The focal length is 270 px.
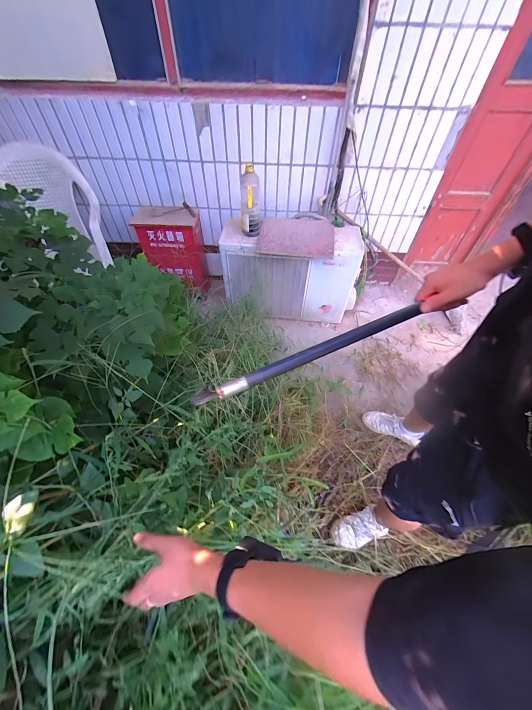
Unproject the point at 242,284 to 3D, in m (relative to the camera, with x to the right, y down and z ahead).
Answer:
(-0.137, -0.403, 1.542)

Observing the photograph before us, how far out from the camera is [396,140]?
1.339 m

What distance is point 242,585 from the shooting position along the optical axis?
1.027 ft

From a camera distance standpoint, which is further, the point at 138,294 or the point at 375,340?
the point at 375,340

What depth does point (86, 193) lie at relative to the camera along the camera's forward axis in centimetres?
161.3

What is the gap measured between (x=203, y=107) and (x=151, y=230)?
2.083ft

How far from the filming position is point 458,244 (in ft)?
6.178

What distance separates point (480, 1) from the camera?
3.297 feet

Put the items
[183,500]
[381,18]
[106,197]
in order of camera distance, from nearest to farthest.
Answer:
[183,500] → [381,18] → [106,197]

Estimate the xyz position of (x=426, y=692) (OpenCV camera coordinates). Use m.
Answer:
(0.105, 0.221, 0.175)

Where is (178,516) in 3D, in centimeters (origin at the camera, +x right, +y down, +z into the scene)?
(-18.7, 34.7, 57.6)

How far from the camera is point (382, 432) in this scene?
1.325 meters

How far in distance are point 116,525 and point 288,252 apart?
129.1cm

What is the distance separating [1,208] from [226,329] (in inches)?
37.96

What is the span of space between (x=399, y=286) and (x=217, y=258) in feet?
4.472

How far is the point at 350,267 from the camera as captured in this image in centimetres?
153.3

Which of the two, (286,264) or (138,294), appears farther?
(286,264)

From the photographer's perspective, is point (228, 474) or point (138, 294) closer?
point (138, 294)

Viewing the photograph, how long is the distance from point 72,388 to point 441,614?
0.971 meters

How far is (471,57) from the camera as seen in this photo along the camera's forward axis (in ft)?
3.700

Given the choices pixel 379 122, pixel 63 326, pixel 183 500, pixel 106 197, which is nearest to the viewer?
pixel 183 500

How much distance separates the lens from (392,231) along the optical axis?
5.618 feet

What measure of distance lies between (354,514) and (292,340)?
38.13 inches
